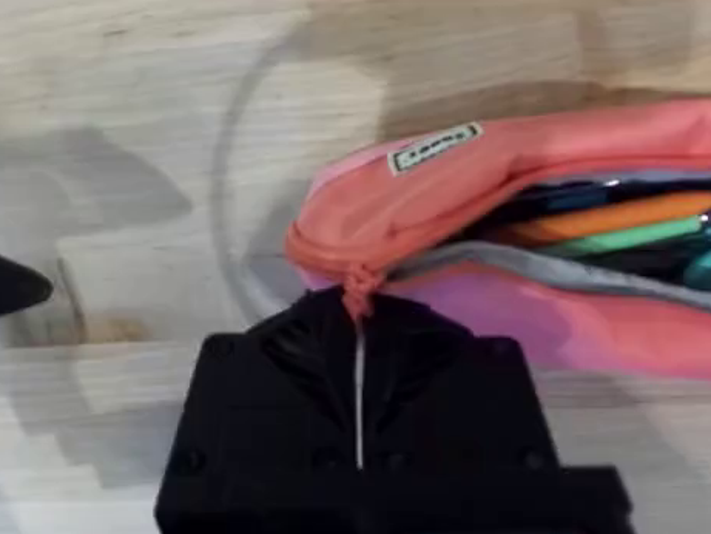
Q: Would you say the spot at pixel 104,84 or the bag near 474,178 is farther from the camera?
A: The spot at pixel 104,84 is the more distant one.
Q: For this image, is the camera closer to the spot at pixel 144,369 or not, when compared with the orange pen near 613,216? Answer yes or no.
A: No
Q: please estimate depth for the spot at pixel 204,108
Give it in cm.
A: I'd say 25.4 cm.
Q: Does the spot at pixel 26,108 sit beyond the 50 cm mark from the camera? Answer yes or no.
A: No
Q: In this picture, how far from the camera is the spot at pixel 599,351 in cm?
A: Around 21.3 cm.
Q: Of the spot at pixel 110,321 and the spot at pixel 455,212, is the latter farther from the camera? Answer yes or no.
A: No
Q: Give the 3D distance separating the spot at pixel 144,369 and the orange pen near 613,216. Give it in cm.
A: I'd say 23.1 cm.
